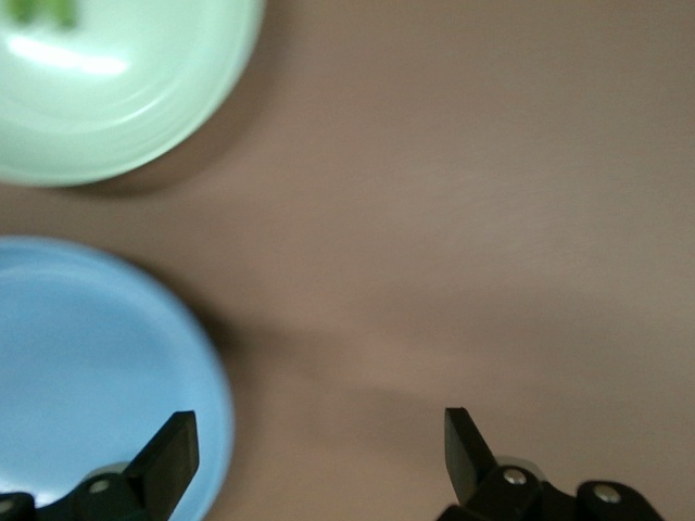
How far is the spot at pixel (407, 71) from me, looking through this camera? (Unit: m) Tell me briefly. About 0.238 meters from the camera.
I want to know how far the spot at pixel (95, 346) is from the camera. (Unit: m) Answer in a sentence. It's 0.236 meters away.
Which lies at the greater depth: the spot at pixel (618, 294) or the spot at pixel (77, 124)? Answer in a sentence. The spot at pixel (618, 294) is deeper.
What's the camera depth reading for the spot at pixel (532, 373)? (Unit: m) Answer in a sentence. It's about 0.272 meters away.
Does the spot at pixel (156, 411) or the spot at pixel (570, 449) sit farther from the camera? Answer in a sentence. The more distant is the spot at pixel (570, 449).
